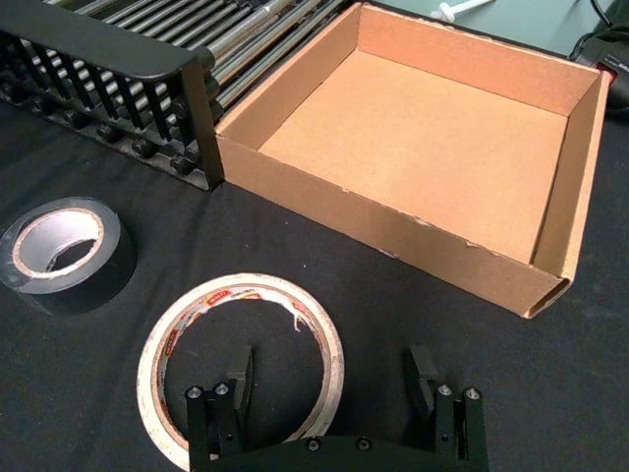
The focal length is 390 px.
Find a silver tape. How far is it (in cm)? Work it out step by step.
Location: (111, 258)
Edges: (36, 206), (93, 310)
Size in pixels = √((93 - 36)² + (310 - 206)²) = 119 px
Physical size ≈ 6.3 cm
Distance = focal length · physical size / size in pixels = 390 · 6.3 / 119 = 20.6 cm
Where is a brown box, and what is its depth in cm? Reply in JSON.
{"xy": [423, 147], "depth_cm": 27.8}
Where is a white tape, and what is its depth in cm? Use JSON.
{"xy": [241, 285], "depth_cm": 20.1}
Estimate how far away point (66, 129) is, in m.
0.275
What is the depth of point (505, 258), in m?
0.179
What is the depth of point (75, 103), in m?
0.258
